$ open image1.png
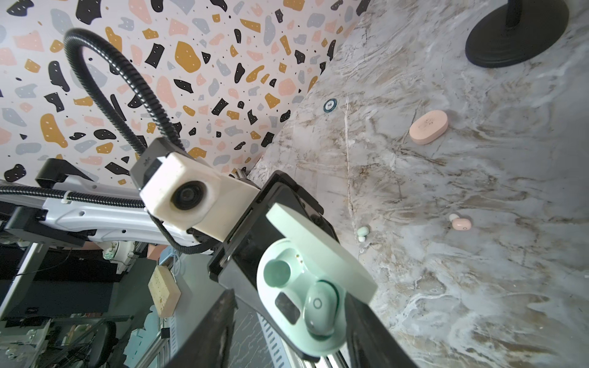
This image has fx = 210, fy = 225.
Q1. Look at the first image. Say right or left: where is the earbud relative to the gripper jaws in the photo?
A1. right

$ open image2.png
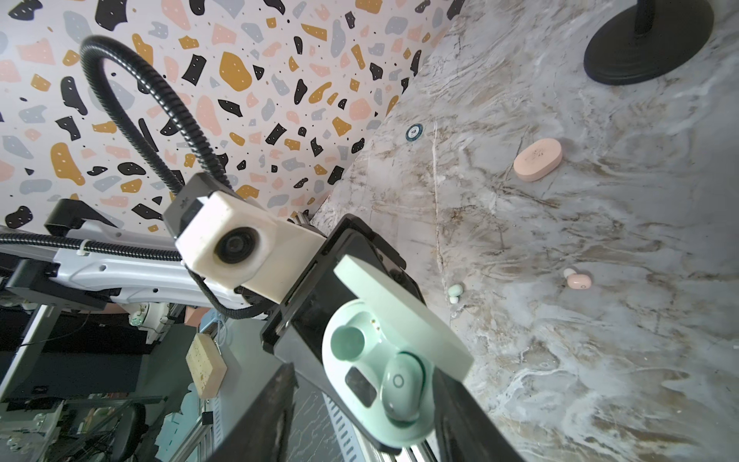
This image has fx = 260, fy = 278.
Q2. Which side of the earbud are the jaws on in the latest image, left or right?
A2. left

